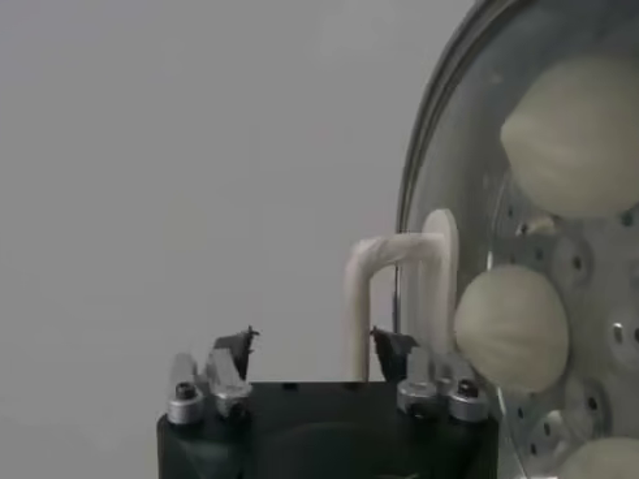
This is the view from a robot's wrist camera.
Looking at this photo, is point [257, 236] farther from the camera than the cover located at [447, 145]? Yes
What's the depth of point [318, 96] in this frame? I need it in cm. That's 48.9 cm.
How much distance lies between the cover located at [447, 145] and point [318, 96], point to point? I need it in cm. Close to 25.5 cm.
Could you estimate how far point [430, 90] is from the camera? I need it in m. It's 0.242 m away.
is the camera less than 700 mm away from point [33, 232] Yes
